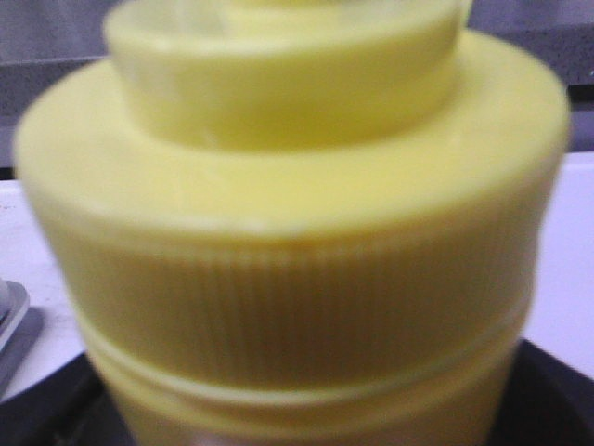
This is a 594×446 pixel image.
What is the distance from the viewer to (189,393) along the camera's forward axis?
0.107 m

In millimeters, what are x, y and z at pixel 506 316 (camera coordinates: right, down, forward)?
(79, 39, 172)

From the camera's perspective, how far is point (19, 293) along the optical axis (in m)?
0.236

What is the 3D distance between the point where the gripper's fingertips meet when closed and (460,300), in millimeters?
42

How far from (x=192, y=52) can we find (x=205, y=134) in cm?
2.5

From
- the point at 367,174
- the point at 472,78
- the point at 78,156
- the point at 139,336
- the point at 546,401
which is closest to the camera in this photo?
the point at 546,401

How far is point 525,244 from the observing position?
196mm

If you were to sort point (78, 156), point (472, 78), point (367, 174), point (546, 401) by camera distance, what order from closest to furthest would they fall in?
point (546, 401)
point (367, 174)
point (78, 156)
point (472, 78)

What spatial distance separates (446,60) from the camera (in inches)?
6.79

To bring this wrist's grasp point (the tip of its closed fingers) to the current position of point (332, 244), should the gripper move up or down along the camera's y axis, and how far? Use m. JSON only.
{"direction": "up", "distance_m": 0.024}

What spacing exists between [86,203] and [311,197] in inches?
2.40

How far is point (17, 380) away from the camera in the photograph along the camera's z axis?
0.218m

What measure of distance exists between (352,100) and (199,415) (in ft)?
0.304

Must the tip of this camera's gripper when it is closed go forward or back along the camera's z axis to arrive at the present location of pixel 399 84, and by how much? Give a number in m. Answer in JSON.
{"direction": "forward", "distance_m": 0.030}

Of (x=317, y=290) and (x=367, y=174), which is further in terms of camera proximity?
(x=367, y=174)

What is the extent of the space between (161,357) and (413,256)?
6.4 centimetres

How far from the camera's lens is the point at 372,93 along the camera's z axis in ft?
0.453

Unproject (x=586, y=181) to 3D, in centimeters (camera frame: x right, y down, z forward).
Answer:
(20.2, -2.1, 32.0)

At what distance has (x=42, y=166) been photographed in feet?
0.480

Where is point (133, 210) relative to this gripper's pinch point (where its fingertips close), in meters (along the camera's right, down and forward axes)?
(-0.045, -0.032, 0.002)

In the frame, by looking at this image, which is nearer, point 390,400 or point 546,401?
point 546,401

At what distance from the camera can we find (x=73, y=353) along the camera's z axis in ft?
0.752

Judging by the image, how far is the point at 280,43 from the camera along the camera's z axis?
0.132 metres

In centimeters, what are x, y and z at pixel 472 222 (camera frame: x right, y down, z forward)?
(5.2, 0.3, 13.2)

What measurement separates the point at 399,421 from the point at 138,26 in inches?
6.19

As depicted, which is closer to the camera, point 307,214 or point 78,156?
point 307,214
